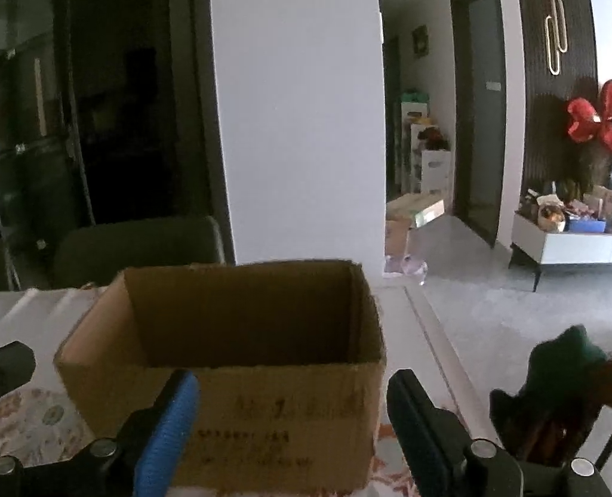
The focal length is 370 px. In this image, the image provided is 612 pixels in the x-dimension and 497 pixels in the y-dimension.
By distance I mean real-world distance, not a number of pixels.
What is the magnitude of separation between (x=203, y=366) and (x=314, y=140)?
3.484 feet

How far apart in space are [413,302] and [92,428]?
467mm

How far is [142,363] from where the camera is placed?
35.9 cm

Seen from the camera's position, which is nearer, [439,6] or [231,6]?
[231,6]

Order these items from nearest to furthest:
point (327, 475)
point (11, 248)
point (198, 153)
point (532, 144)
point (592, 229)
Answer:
point (327, 475) → point (198, 153) → point (11, 248) → point (592, 229) → point (532, 144)

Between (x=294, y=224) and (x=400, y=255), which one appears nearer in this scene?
(x=294, y=224)

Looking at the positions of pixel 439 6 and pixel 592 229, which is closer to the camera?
pixel 592 229

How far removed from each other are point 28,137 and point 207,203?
998mm

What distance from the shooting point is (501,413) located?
0.38m

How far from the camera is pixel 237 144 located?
1.29 m

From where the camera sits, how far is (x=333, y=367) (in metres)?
0.20

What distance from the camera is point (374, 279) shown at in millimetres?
624

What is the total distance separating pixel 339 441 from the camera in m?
0.23

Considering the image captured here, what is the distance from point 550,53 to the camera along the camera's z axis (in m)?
1.70

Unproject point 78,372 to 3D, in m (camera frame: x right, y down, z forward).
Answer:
(-0.156, 0.082, 0.208)

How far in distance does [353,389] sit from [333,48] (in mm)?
1245

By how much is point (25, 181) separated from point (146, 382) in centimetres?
182.8

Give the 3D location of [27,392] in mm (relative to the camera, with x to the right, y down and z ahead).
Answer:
(-378, 188, 365)

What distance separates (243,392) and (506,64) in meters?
2.67

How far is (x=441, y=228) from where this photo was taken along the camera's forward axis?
3.04 m

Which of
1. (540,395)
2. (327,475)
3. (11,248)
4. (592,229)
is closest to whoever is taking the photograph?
(327,475)

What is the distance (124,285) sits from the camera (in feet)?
1.10

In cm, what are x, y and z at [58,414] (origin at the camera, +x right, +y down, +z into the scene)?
(-29.8, 19.5, 33.6)
